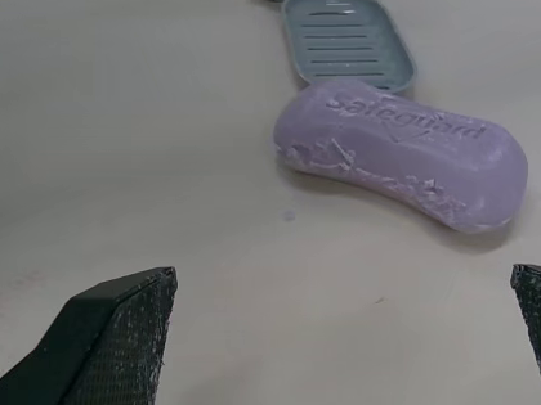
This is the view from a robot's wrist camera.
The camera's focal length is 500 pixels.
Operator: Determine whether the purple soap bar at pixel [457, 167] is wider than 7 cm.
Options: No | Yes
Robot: No
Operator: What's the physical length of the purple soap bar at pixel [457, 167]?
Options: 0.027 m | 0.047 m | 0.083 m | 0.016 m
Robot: 0.083 m
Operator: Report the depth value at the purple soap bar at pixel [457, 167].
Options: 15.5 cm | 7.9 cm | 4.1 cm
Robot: 15.5 cm
